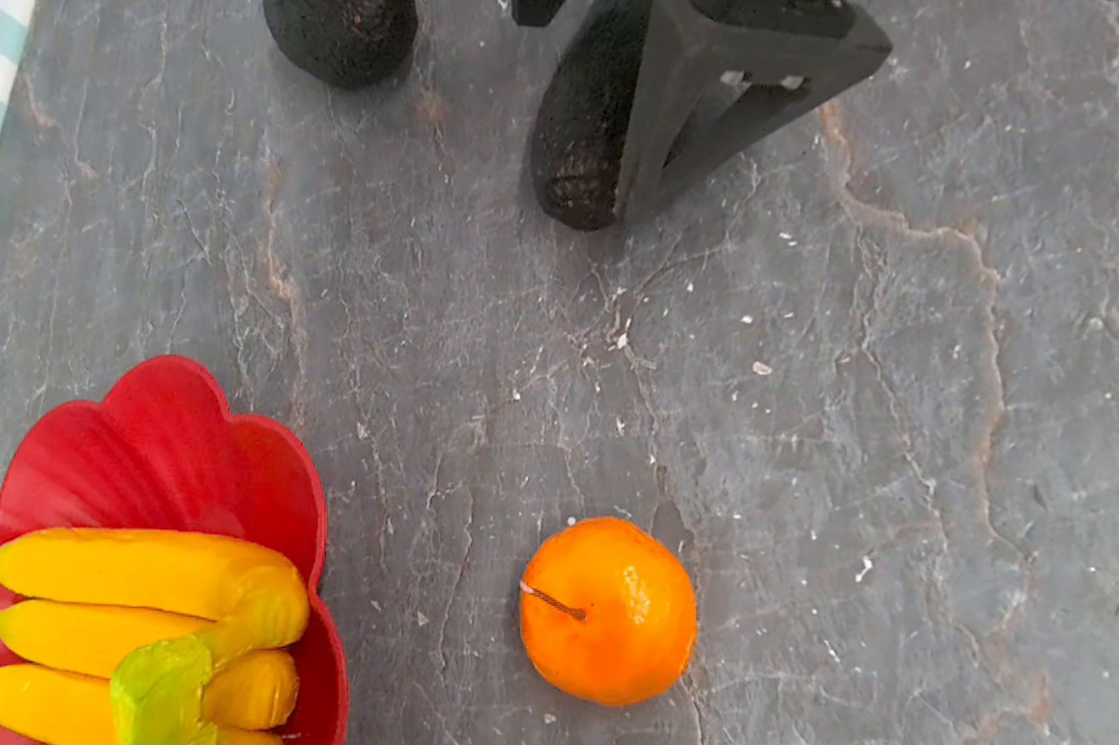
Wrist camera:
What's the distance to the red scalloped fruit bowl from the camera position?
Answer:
Depth: 38.9cm.
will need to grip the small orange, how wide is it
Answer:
5.8cm wide.
